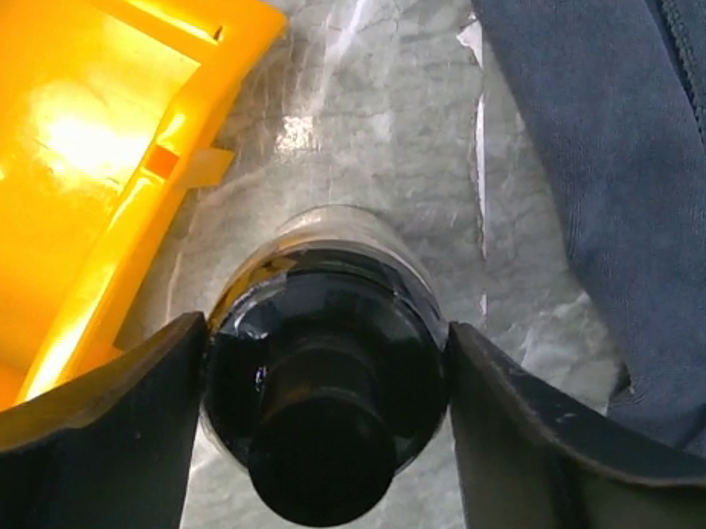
Between pixel column 46, row 177 and pixel column 351, row 165, how far is it?
[a] 16.8 inches [b] 8.8 inches [c] 4.6 inches [d] 2.4 inches
-> c
Is the camera closer to pixel column 333, row 308 than to pixel column 423, row 22?
[a] Yes [b] No
-> a
Let me know the depth of pixel column 351, row 165.
[a] 9.1 inches [b] 18.9 inches
-> a
